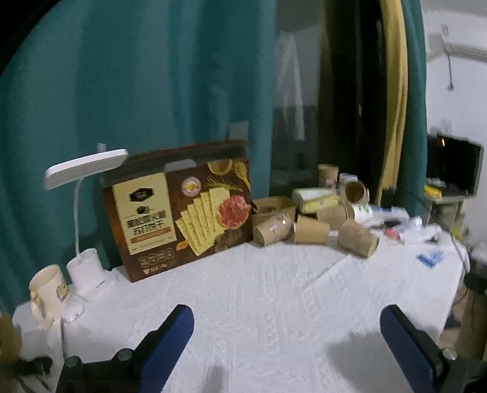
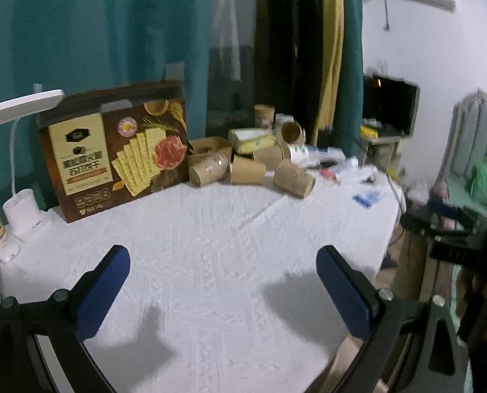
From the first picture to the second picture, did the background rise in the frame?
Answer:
yes
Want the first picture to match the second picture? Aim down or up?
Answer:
down
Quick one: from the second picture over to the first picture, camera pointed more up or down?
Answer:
up
